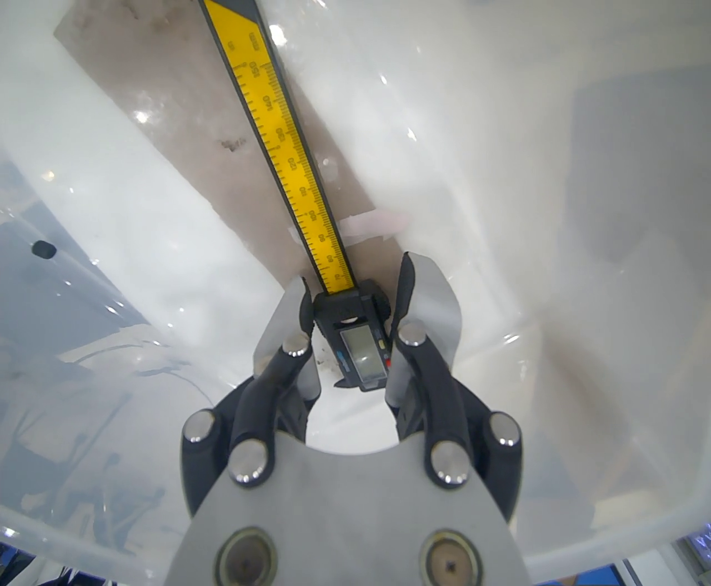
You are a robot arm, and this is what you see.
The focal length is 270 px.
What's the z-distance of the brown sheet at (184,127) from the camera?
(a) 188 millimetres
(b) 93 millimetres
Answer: b
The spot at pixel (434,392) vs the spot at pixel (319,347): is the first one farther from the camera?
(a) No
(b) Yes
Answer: a
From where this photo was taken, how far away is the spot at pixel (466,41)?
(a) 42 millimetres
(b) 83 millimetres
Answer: b
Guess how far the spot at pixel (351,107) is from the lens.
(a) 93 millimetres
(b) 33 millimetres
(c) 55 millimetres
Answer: a
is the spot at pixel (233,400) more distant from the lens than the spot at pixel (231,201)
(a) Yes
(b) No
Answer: b
